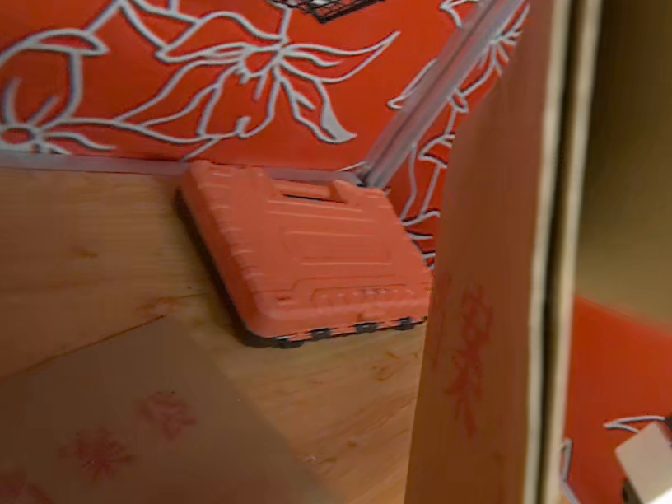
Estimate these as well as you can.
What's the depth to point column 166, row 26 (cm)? About 60.5 centimetres.
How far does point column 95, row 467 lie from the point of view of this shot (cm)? About 44.6 centimetres.
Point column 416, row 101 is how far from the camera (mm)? About 864 millimetres.
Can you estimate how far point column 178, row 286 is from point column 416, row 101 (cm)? About 44.9 centimetres.
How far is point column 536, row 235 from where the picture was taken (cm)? About 6.6 centimetres.
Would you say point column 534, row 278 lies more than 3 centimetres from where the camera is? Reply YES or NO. YES.
